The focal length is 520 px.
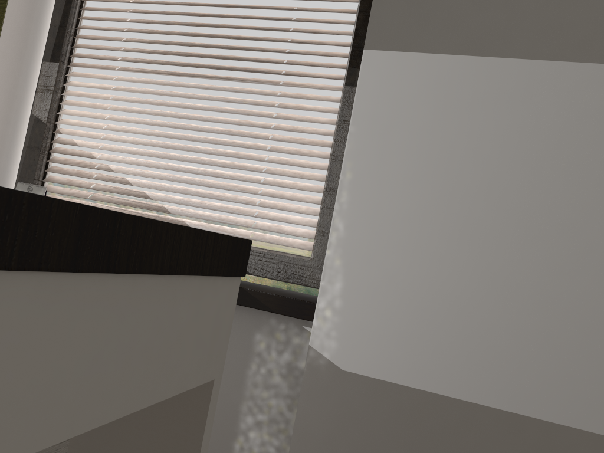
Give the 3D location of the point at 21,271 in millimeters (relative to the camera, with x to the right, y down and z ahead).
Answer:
(-190, 30, 355)

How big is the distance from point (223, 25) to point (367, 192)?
872 millimetres

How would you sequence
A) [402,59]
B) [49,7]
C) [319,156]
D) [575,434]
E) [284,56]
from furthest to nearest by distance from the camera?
[284,56] > [49,7] > [319,156] > [402,59] > [575,434]

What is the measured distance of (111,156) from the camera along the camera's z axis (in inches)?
71.2

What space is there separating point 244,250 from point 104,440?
1.12 ft

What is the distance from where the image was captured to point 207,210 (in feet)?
36.3

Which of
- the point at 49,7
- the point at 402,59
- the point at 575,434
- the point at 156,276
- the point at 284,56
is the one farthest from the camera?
the point at 284,56

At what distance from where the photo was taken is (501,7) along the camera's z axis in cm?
119

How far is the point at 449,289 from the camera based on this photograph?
115 cm

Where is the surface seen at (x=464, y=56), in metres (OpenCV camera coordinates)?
(0.37, -0.39, 1.20)

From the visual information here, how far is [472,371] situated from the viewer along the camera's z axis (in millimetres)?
1126

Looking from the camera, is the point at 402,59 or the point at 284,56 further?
the point at 284,56

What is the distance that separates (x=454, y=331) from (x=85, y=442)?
76 centimetres

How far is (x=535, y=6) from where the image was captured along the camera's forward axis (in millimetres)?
1167

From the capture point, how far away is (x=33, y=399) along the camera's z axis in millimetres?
392

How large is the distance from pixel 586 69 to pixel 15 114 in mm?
1769

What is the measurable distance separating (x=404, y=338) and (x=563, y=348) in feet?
1.06

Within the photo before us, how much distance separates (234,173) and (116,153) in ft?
29.5

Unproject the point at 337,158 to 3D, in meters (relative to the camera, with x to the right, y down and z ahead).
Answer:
(0.10, -0.20, 1.53)

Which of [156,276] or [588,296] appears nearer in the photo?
[156,276]

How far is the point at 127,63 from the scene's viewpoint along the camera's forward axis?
9.95 metres

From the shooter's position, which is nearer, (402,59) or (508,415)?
(508,415)

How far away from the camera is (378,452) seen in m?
1.16
